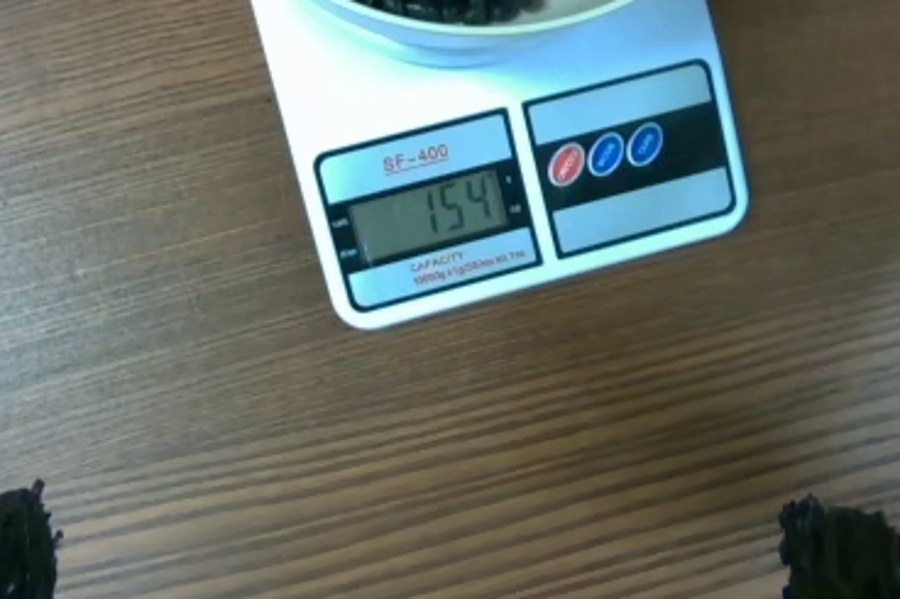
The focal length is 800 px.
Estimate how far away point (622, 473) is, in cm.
29.4
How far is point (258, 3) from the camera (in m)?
0.262
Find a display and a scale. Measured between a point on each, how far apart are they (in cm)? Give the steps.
Display: pixel (414, 221), depth ≈ 27.0 cm
Scale: pixel (500, 174), depth ≈ 27.2 cm
Gap across the image ≈ 3.3 cm
Depth gap = 27.2 - 27.0 = 0.2 cm
Total distance = √(gap across the image² + depth gap²) = √(3.3² + 0.2²) = 3.3 cm
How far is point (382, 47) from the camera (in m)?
0.263
